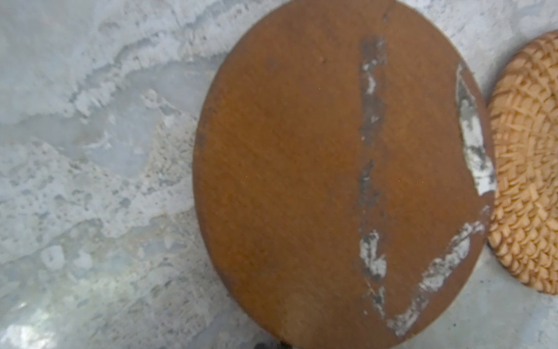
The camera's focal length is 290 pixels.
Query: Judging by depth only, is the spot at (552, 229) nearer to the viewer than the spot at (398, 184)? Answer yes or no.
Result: No.
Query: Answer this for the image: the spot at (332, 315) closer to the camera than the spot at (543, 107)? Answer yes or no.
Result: Yes.
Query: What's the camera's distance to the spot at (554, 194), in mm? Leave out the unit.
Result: 130
